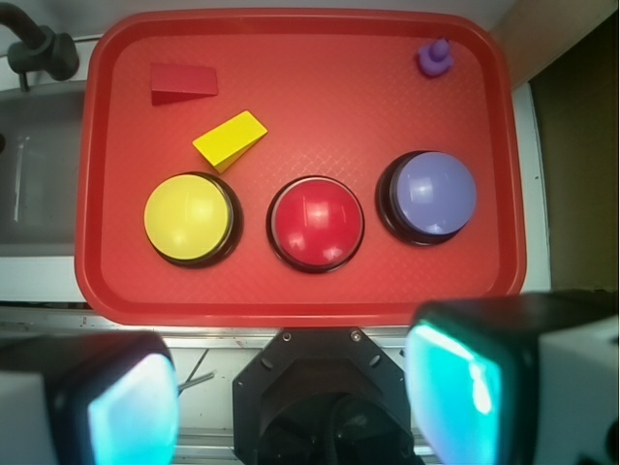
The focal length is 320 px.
> 0.8 inches wide hole, the cube pass or not
no
> Estimate the real-world distance between the toy duck at (435, 59) and the wedge block at (182, 82). (in inches)
9.6 inches
> How long is the wedge block please? (in inches)
2.4 inches
> Can u tell how long the cube is
(in inches)
2.3 inches
